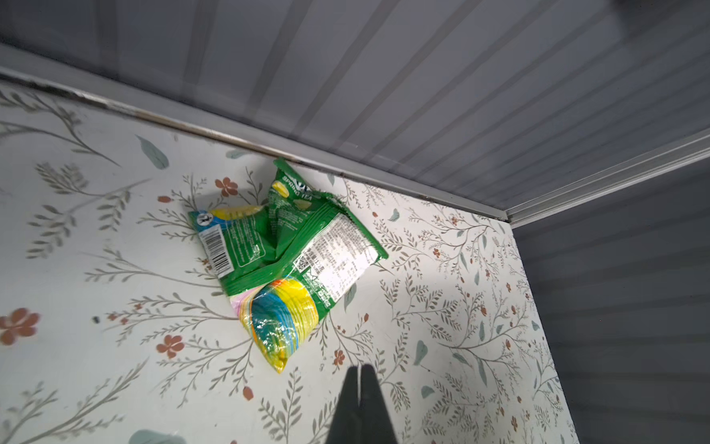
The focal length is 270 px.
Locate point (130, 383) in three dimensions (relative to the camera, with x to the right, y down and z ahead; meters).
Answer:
(-0.139, 0.093, 0.167)

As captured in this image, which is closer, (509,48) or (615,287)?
(509,48)

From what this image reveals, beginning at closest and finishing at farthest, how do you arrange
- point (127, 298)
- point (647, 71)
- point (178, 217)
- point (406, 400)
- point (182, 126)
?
point (127, 298) → point (178, 217) → point (182, 126) → point (406, 400) → point (647, 71)

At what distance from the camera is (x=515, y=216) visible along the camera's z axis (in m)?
0.670

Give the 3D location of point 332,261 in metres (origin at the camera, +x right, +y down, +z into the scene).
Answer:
(-0.018, 0.031, 0.222)

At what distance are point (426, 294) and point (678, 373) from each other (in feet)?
1.596

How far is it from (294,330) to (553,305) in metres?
0.642

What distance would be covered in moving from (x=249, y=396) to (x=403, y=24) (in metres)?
0.302

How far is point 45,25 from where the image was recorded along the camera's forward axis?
19.3 cm

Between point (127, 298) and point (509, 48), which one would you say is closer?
point (127, 298)

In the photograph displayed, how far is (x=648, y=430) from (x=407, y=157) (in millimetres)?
627

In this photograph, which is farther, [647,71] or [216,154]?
[647,71]

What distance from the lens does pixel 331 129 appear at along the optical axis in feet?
1.068

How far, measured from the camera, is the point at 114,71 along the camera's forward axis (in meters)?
0.227

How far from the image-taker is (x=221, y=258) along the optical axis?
20.2 cm

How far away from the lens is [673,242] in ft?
1.545

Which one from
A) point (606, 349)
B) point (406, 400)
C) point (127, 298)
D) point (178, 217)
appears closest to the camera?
point (127, 298)

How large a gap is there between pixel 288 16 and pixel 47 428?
280mm

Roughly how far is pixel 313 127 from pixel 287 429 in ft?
0.910

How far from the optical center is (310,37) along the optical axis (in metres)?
0.225

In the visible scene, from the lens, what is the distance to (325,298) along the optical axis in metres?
0.218

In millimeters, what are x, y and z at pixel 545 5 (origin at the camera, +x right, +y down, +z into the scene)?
(160, -170, 226)

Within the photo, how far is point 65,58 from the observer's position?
0.211 meters
